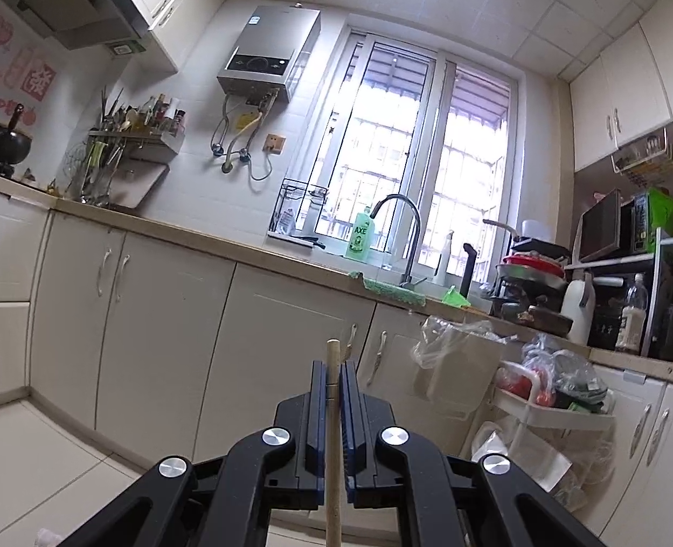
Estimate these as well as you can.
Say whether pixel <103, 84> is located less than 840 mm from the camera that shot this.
No

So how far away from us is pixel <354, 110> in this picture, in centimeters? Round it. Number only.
161

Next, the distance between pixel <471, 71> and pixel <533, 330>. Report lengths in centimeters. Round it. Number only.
162

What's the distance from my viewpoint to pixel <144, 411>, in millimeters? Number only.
805

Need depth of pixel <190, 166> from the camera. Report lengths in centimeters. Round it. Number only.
141

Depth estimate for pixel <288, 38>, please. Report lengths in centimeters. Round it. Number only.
128

